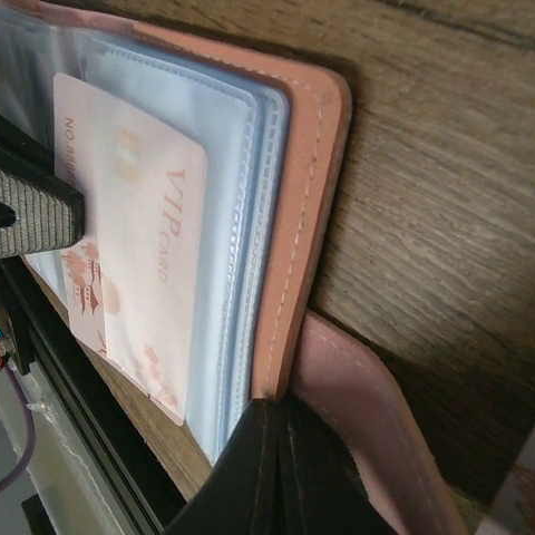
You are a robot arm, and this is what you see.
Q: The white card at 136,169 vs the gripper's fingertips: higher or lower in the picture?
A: higher
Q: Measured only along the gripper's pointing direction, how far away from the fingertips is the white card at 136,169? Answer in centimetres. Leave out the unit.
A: 2.5
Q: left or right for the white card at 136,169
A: left
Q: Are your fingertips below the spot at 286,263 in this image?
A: yes
